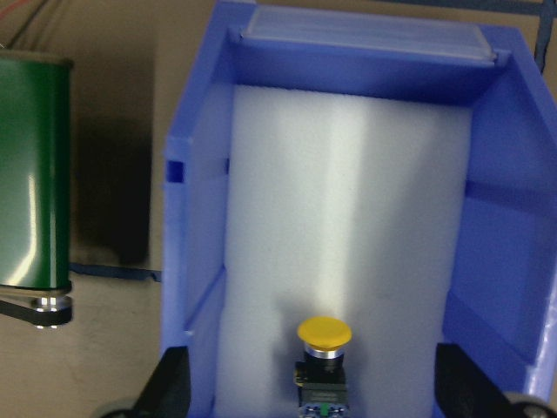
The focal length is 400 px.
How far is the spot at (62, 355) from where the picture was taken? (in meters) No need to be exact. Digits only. 0.36
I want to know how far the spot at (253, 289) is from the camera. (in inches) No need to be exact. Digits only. 12
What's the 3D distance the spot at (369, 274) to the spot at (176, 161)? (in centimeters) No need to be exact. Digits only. 18
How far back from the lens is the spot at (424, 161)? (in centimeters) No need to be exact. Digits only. 30
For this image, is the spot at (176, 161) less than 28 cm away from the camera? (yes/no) yes
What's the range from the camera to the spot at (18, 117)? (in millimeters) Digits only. 265
